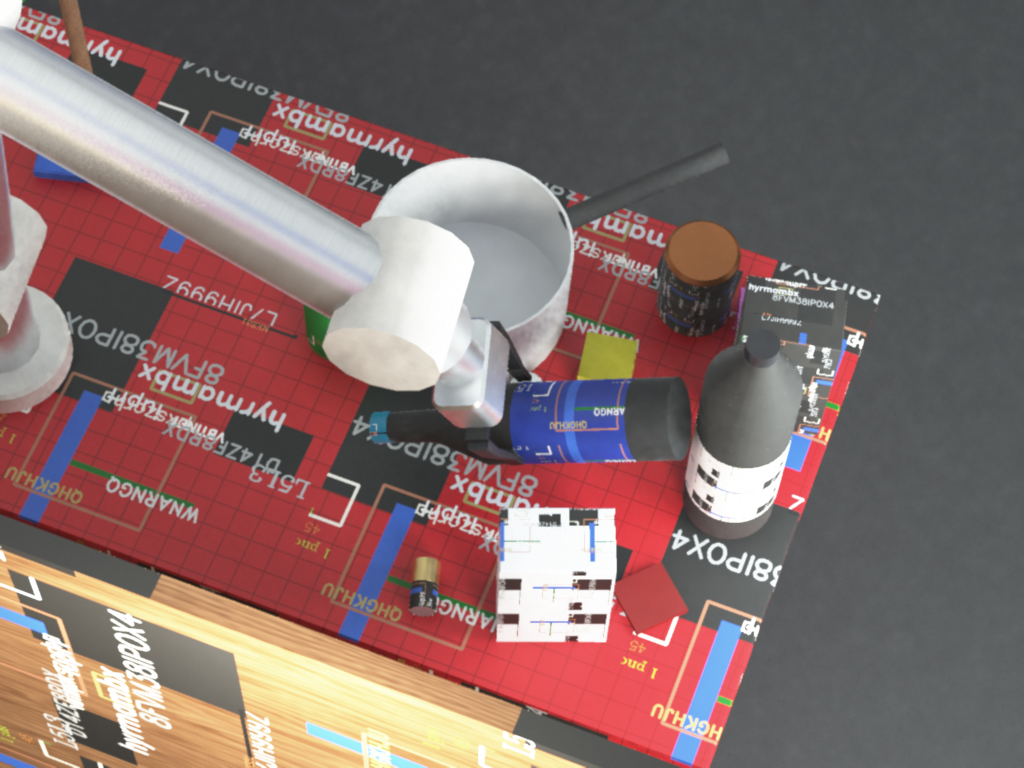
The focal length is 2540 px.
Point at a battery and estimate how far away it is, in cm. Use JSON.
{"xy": [424, 586], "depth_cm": 237.4}
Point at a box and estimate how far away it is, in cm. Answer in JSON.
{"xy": [555, 574], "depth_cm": 223.7}
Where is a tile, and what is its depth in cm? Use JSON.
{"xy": [649, 598], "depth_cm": 239.4}
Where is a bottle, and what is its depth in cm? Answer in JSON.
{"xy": [566, 422], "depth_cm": 230.3}
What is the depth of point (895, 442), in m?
3.16
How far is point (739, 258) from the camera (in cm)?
245.1
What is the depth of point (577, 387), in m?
2.32
